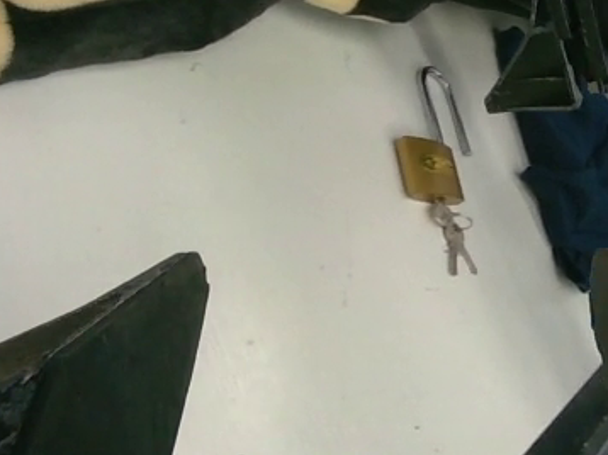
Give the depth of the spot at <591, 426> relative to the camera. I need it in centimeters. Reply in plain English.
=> Seen from the camera, the spot at <591, 426> lies at a depth of 53.6 cm.
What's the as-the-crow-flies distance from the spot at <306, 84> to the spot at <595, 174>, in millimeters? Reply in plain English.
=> The distance of the spot at <306, 84> from the spot at <595, 174> is about 289 mm.
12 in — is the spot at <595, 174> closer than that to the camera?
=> No
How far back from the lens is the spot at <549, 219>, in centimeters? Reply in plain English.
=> The distance between the lens and the spot at <549, 219> is 57.4 cm.
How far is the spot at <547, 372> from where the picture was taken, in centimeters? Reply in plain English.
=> Looking through the camera, the spot at <547, 372> is about 50.5 cm away.
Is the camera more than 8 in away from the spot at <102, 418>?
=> No
